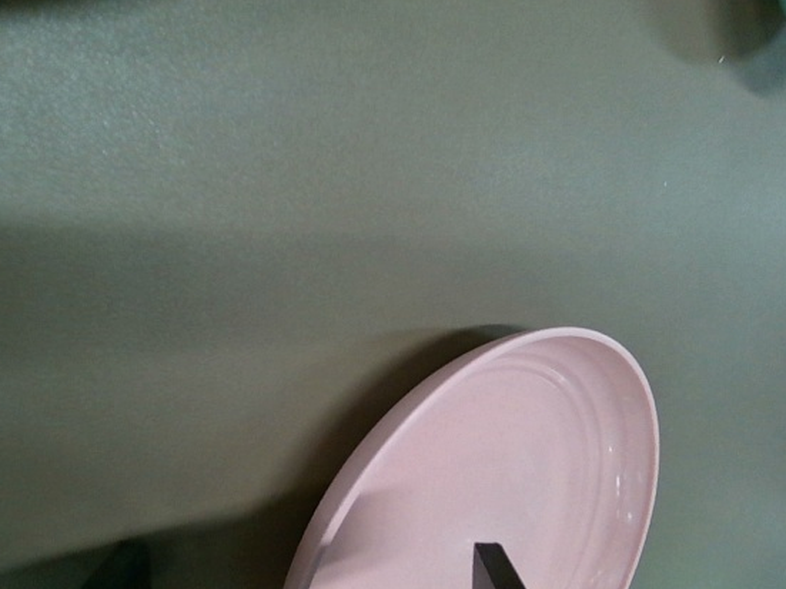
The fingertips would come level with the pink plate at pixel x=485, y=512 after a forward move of 58 millimeters.
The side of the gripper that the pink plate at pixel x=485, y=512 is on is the right.
